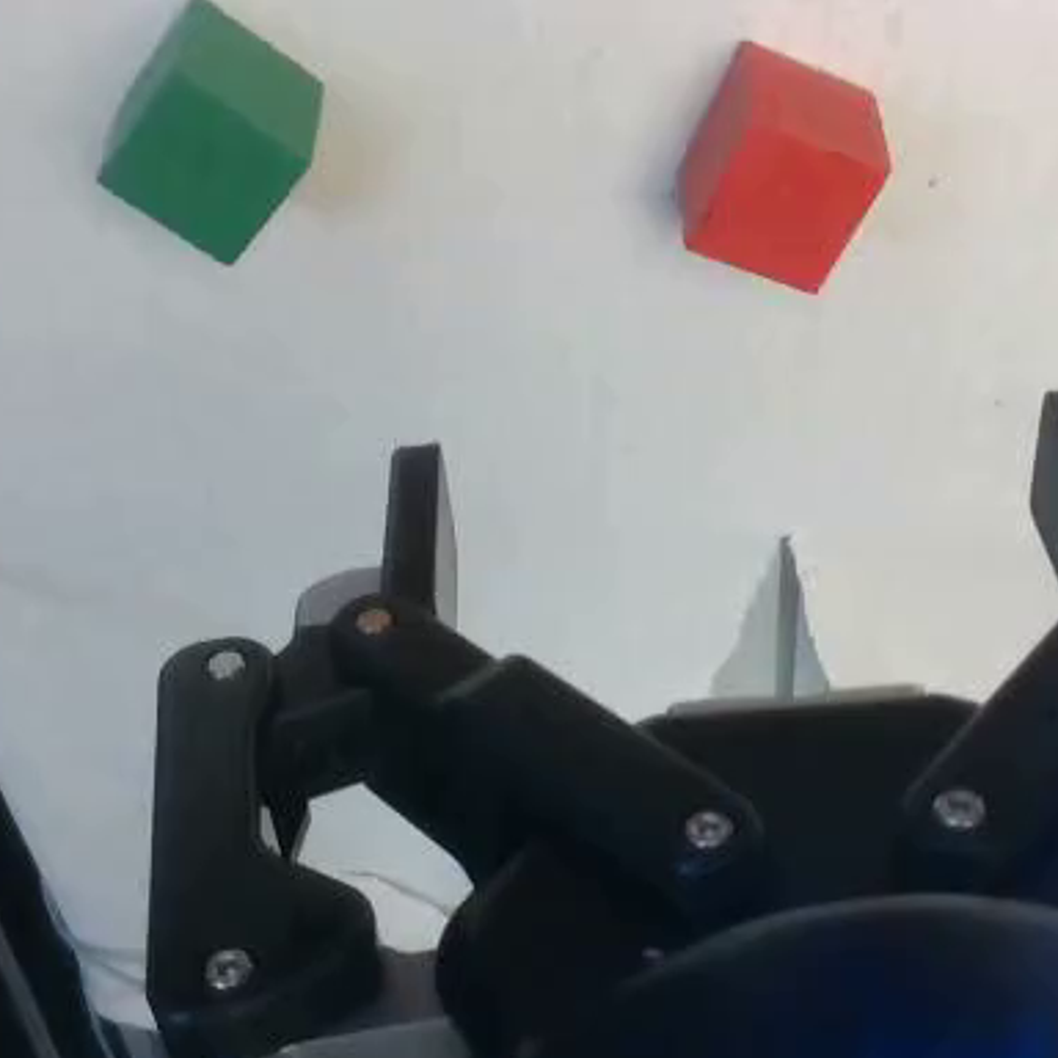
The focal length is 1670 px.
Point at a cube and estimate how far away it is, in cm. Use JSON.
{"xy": [786, 169], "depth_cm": 52.1}
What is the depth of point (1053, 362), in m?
0.632
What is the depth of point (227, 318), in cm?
62.2
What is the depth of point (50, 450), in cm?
67.0
